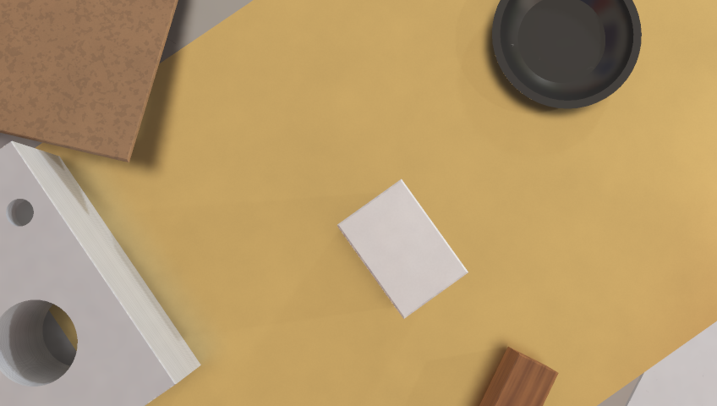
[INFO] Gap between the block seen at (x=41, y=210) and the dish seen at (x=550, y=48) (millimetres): 245
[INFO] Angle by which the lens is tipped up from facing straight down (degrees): 3
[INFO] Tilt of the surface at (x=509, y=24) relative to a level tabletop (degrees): 40
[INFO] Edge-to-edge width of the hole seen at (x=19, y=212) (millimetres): 14
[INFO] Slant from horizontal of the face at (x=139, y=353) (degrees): 0
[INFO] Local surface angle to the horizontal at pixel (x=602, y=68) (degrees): 33
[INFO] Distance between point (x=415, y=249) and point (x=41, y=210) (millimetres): 193
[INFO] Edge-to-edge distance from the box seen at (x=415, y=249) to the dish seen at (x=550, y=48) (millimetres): 93
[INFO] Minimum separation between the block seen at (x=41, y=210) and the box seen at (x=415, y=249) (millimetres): 113
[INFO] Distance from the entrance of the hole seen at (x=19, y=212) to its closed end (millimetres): 14
